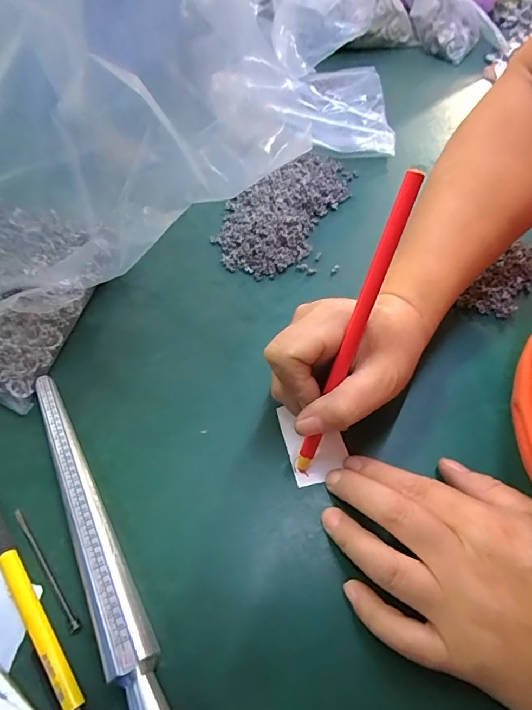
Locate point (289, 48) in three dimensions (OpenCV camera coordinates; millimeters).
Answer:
(27, -346, 487)

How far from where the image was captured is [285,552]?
0.238 metres

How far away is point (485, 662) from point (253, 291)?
0.266 m

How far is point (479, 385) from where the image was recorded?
292 mm

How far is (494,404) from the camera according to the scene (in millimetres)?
283

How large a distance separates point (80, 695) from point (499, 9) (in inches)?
36.22

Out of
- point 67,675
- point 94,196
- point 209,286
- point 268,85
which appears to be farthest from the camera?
point 268,85

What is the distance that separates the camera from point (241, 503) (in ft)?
0.814

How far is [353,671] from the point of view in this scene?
209mm

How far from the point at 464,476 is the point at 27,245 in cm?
37.1

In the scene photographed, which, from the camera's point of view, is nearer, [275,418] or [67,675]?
[67,675]

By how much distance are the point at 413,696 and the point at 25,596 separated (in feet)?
0.630

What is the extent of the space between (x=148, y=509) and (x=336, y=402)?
122 millimetres

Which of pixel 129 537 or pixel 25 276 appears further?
pixel 25 276

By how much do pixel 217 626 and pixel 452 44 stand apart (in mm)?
700

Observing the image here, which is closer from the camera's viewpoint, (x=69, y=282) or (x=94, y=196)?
(x=69, y=282)

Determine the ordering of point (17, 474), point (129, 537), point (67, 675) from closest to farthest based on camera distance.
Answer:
point (67, 675) < point (129, 537) < point (17, 474)

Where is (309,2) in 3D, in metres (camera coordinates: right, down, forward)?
(0.050, -0.405, 0.496)

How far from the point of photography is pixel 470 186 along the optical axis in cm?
27.4

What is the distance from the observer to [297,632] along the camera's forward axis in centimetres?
22.0

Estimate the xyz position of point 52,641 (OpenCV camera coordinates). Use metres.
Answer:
(-0.100, 0.134, 0.202)

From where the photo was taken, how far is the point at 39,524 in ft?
0.791

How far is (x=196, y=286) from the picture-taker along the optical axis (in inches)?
13.93
